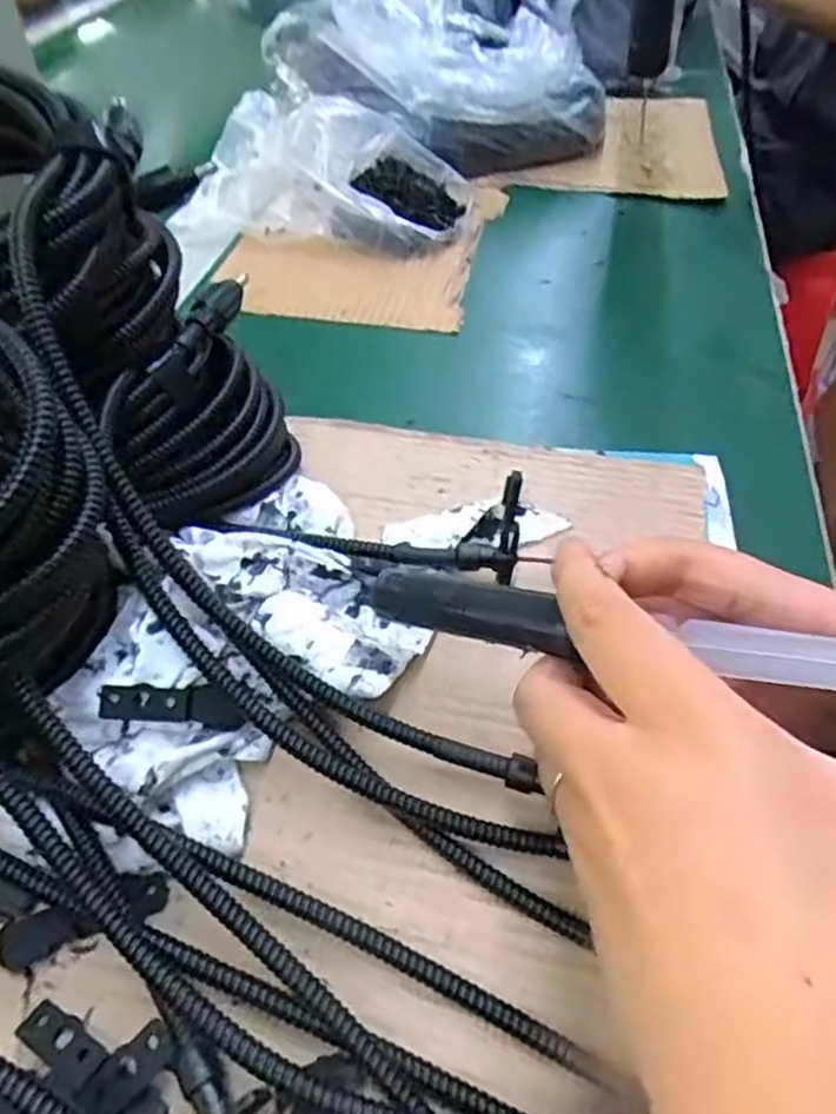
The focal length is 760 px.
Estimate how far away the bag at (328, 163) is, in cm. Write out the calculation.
Opposite edges: (214, 150), (473, 193)
Physical span ≈ 20.2 cm
Span in pixels = sqrt((473 - 214)^2 + (193 - 150)^2) = 263 px
Depth = focal length * physical span / span in pixels = 760 * 20.2 / 263 = 58.4 cm
